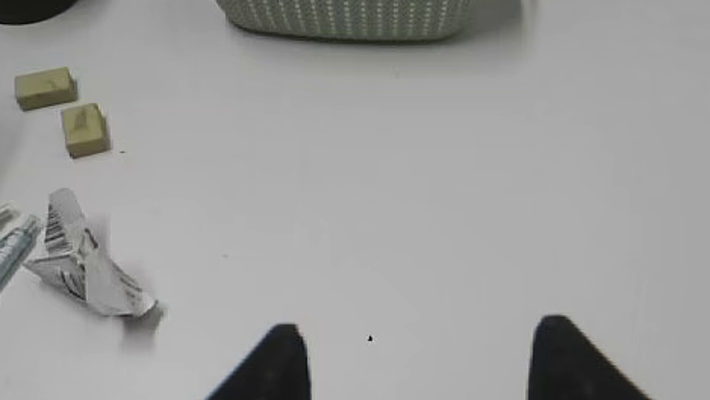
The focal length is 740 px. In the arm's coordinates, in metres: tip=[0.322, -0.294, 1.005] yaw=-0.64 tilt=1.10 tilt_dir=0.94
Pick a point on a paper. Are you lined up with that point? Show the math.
Paper: at (74, 267)
Spot straight below the gripper: below the image
Error right in the image ≈ -0.178 m
Error up in the image ≈ 0.170 m
Image right, in the arm's axes = (cos(yaw), sin(yaw)) = (cos(-0.64), sin(-0.64)) = (0.802, -0.597)
Image up, in the arm's axes = (-sin(yaw), cos(yaw)) = (0.597, 0.802)
Move = error right · image right + error up · image up = -0.178 · (0.802, -0.597) + 0.170 · (0.597, 0.802) = (-0.041, 0.243) m
Target = tip + move = (0.322, -0.294) + (-0.041, 0.243) = (0.281, -0.051) m
Length of the move = √((-0.041)² + 0.243²) = 0.246 m
Lined up (within 0.02 m)? 0.246 ≥ 0.02, so no
